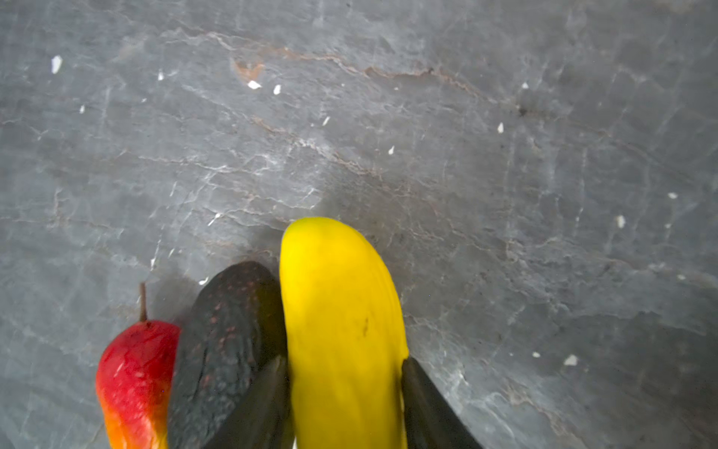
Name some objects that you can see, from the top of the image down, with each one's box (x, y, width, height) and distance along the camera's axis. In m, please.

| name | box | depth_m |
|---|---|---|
| dark avocado | [168, 262, 119, 187] | 0.101 |
| red pear | [96, 283, 84, 166] | 0.112 |

